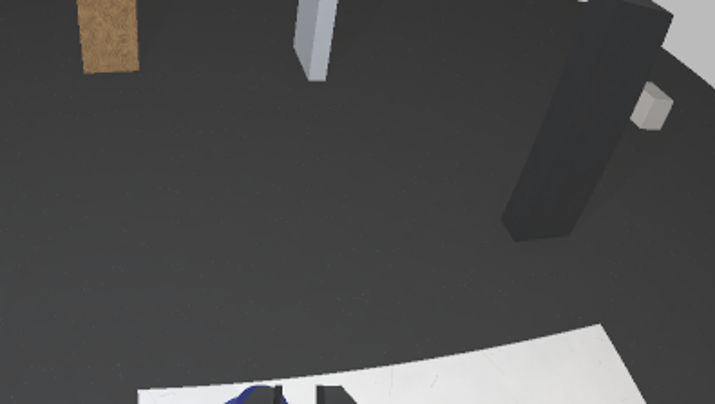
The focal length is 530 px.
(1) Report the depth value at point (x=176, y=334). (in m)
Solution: 1.419m
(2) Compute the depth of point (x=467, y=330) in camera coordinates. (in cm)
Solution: 163.5cm
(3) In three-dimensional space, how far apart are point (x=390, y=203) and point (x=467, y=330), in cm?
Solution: 61.4cm
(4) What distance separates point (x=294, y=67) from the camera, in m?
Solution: 2.770m
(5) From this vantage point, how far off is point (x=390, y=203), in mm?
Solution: 2041mm
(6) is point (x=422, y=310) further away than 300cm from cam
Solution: nope
